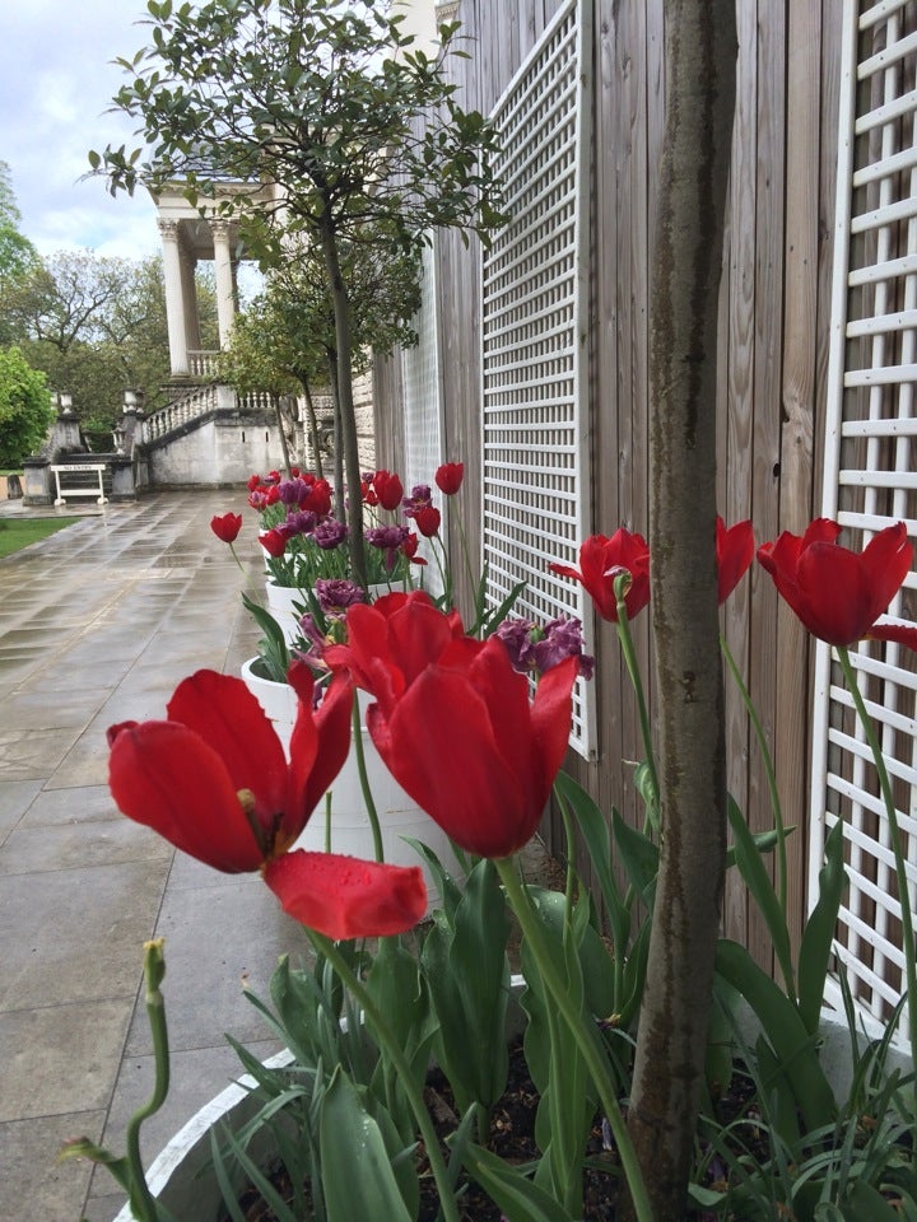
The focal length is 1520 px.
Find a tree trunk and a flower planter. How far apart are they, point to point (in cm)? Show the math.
Tree trunk: pixel (347, 400), depth ~ 450.7 cm
Flower planter: pixel (352, 796), depth ~ 340.7 cm
Difference across the image ~ 104.4 cm
Depth difference = 450.7 - 340.7 = 110.0 cm
Total distance = sqrt(difference across the image**2 + depth difference**2) = sqrt(104.4**2 + 110.0**2) = 151.7 cm
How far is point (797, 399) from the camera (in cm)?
231.7
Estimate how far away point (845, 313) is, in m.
2.158
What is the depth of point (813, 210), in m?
2.250
